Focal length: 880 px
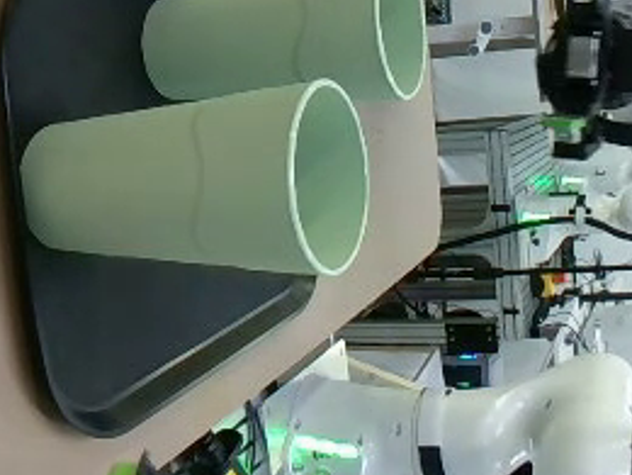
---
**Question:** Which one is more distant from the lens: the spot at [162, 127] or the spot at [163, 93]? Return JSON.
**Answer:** {"result": "spot at [163, 93]"}

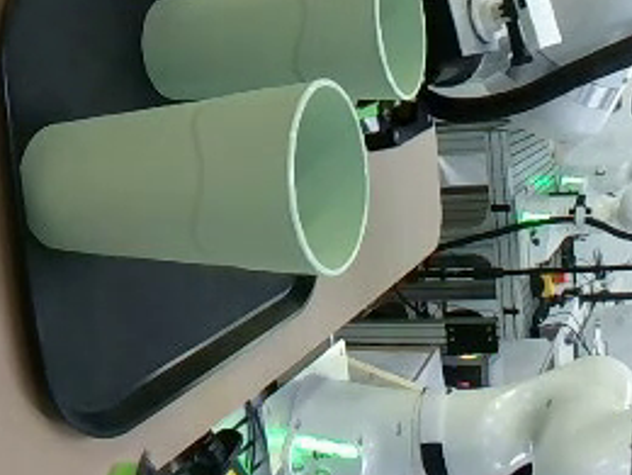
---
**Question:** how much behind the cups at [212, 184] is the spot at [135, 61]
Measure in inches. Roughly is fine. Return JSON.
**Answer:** {"result_in": 6}

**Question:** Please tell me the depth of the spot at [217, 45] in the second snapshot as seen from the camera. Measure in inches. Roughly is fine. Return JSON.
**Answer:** {"result_in": 20}

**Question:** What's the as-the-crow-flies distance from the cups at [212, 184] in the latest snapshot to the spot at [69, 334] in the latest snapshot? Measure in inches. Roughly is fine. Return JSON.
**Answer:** {"result_in": 6}

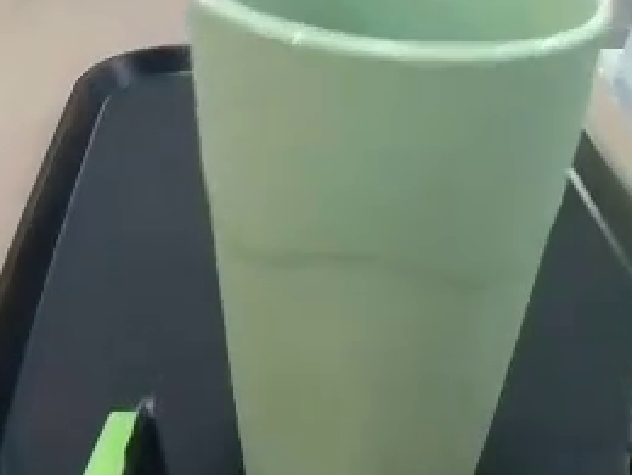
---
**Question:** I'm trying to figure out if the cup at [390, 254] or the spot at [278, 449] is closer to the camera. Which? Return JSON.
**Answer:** {"result": "cup at [390, 254]"}

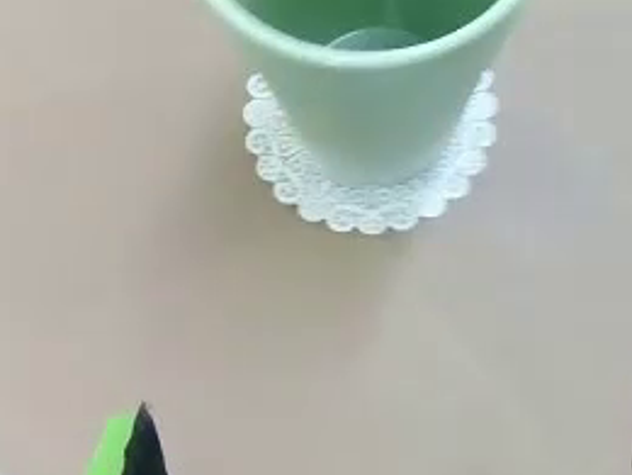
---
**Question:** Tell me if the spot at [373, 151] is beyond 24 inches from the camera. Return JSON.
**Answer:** {"result": false}

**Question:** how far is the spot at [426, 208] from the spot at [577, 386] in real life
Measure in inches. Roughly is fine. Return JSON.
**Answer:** {"result_in": 3}

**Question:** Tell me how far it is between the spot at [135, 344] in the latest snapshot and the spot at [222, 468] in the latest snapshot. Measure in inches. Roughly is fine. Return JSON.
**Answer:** {"result_in": 2}

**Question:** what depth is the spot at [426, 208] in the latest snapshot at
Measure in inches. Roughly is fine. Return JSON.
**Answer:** {"result_in": 13}

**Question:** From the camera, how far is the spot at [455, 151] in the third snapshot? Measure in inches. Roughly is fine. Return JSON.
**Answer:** {"result_in": 6}

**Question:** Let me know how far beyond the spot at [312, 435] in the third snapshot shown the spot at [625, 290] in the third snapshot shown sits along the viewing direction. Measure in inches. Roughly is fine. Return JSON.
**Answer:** {"result_in": 5}

